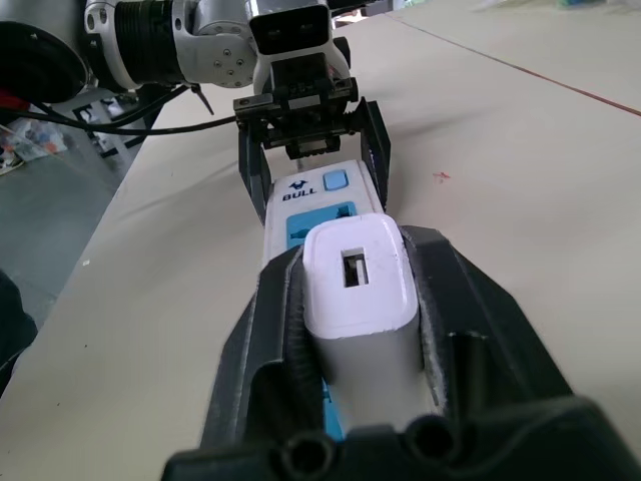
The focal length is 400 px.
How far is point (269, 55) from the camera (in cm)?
22.3
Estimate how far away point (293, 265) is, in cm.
8.9
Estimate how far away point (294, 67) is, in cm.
23.3
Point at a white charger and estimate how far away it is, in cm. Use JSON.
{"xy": [362, 305], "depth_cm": 7.8}
